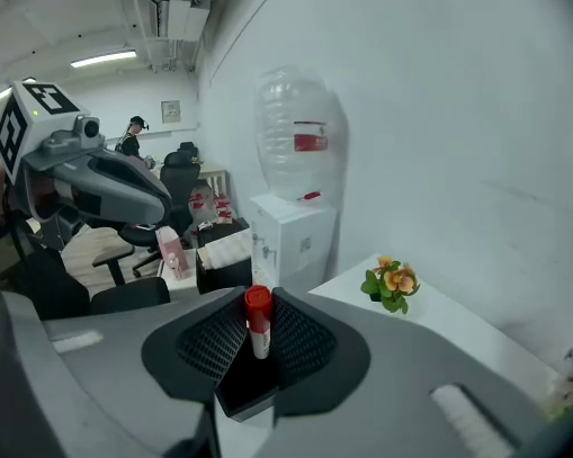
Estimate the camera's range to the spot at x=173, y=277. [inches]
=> 38.6 in.
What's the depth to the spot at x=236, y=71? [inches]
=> 44.8 in.
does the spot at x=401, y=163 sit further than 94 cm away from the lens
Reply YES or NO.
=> NO.
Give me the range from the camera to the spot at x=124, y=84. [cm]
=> 187.0 cm.
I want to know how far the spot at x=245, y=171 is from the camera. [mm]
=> 1487 mm.
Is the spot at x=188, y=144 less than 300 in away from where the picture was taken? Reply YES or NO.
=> YES.
